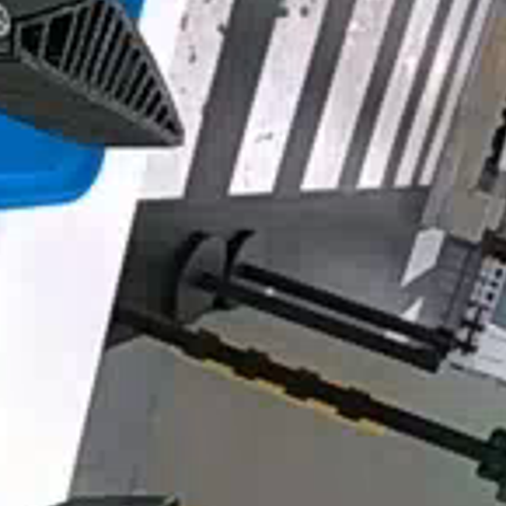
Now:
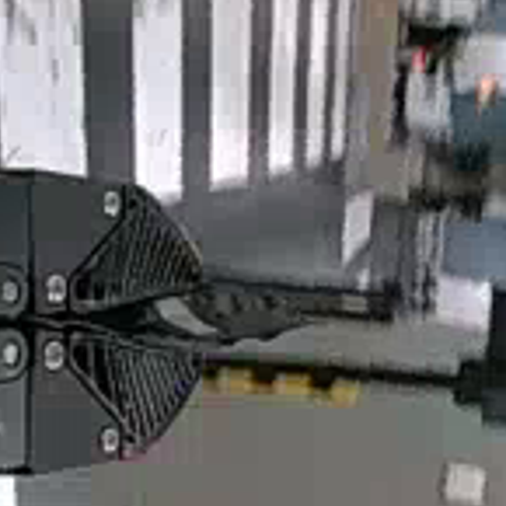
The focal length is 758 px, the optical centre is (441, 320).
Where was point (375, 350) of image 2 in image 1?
[409, 393]
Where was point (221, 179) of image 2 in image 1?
[312, 182]
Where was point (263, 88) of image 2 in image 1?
[374, 109]
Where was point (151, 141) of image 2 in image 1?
[260, 135]
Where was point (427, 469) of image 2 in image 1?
out of view
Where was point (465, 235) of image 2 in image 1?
out of view
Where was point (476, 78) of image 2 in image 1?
out of view
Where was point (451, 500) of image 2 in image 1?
out of view
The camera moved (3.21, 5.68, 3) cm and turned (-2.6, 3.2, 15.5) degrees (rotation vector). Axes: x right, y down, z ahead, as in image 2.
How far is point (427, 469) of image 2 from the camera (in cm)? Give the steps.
Same point in image 1: out of view, so can't triangulate
Depth by eye ≈ 247.3 cm
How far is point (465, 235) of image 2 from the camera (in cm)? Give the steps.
Same point in image 1: out of view, so can't triangulate
Depth by eye ≈ 1247.5 cm
